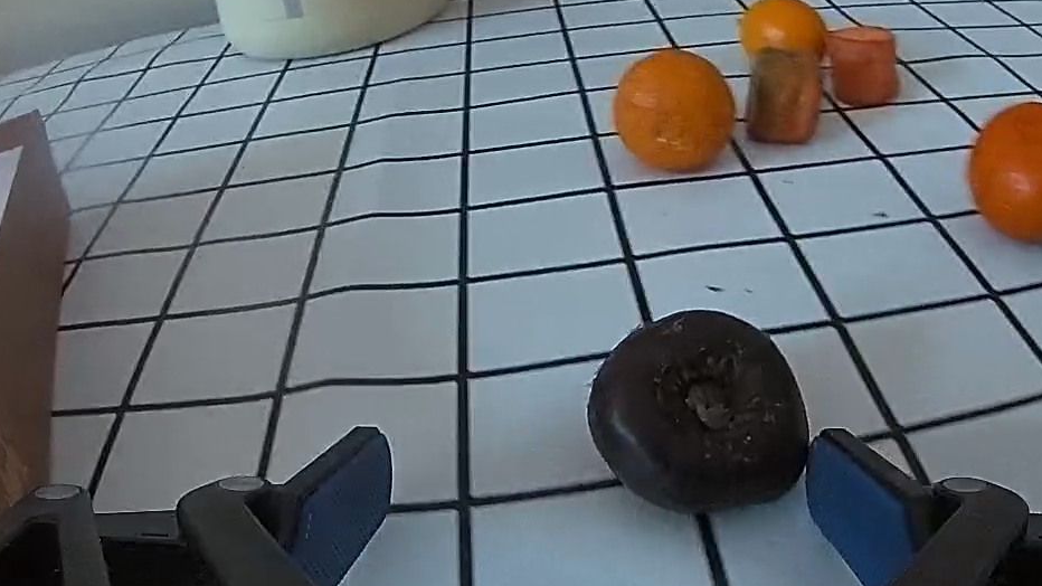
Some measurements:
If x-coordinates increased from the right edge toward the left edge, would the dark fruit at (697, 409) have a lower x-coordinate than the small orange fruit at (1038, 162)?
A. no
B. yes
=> A.
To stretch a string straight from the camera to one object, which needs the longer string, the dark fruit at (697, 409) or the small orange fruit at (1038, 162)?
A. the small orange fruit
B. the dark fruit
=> A.
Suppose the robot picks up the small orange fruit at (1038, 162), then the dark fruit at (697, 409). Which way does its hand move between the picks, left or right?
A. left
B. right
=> A.
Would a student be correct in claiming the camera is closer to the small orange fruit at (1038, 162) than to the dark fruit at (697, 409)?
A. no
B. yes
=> A.
